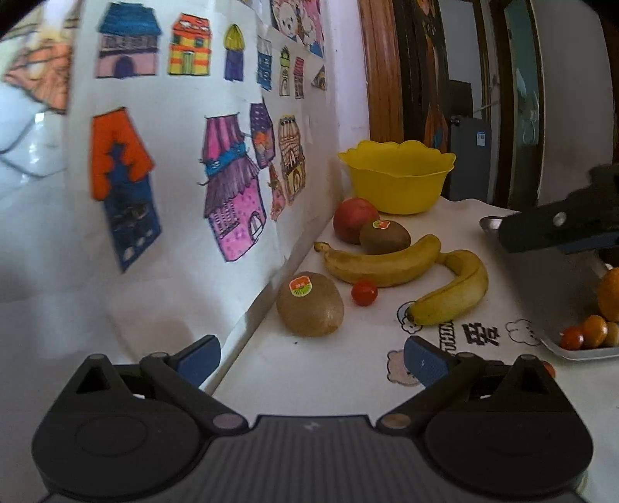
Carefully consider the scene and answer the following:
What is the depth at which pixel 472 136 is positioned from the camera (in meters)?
1.533

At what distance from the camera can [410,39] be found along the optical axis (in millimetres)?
626

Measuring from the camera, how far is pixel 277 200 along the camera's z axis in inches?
11.23

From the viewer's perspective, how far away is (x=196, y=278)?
6.80 inches

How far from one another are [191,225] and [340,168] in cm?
47.1

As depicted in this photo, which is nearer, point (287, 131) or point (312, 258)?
point (287, 131)

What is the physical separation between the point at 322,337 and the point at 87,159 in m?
0.216

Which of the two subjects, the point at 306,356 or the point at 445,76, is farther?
the point at 445,76

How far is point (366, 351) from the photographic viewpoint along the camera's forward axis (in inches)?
8.92

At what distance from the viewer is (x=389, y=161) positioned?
0.560 meters

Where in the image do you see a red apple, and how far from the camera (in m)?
[353, 219], 0.382 m

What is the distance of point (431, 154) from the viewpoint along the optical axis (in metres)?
0.513

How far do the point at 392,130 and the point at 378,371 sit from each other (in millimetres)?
519

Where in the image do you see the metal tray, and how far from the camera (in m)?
(557, 302), 0.238 m

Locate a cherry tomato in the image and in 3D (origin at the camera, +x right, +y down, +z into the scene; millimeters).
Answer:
(364, 293), at (49, 24, 274)

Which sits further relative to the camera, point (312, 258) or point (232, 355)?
point (312, 258)

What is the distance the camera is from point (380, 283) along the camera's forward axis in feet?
0.973

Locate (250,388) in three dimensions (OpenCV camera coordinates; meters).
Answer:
(-0.046, 0.089, 0.197)

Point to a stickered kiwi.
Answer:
[310,303]

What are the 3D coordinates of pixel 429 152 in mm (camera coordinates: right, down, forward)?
(236, -236, 517)

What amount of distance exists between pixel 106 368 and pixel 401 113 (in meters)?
0.638
